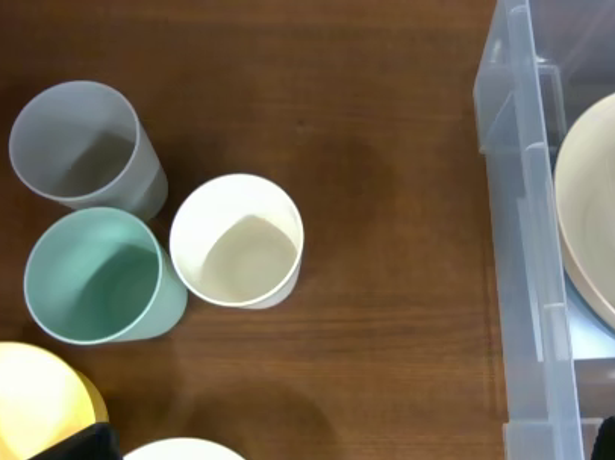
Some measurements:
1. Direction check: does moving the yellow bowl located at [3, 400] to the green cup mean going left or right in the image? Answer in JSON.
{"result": "right"}
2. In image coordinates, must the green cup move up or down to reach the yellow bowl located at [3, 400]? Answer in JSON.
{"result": "down"}
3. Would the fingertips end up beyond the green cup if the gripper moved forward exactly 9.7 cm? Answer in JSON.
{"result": false}
